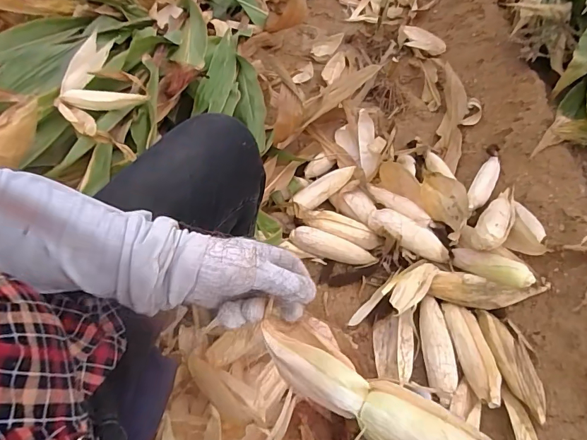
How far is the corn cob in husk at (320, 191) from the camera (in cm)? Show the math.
Edges: (295, 208), (356, 167)
Real span ≈ 18.7 cm
Apparent span = √((356 − 295)² + (208 − 167)²) = 73 px
Focal length ≈ 410 px
Depth = focal length × real span ÷ apparent span = 410 × 18.7 ÷ 73 = 105.0 cm
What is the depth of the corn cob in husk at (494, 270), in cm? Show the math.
Edges: (451, 251), (536, 281)
Real span ≈ 19.7 cm
Apparent span = √((536 − 451)² + (281 − 251)²) = 90 px
Depth = focal length × real span ÷ apparent span = 410 × 19.7 ÷ 90 = 89.7 cm
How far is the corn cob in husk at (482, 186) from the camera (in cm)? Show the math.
Edges: (497, 156), (470, 210)
Real span ≈ 16.0 cm
Apparent span = √((497 − 470)² + (210 − 156)²) = 60 px
Depth = focal length × real span ÷ apparent span = 410 × 16.0 ÷ 60 = 109.3 cm
